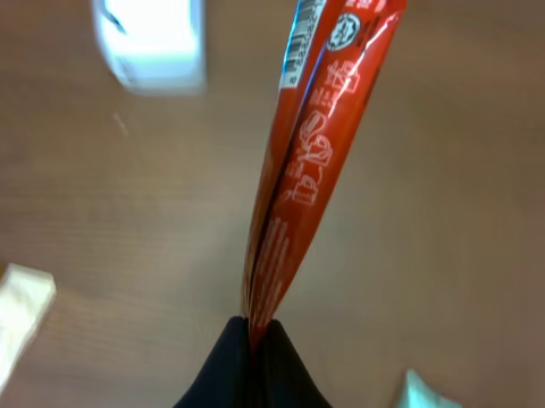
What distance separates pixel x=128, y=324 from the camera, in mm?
About 347 millimetres.
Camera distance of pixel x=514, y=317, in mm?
About 390 millimetres.
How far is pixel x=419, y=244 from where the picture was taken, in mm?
About 394 millimetres.
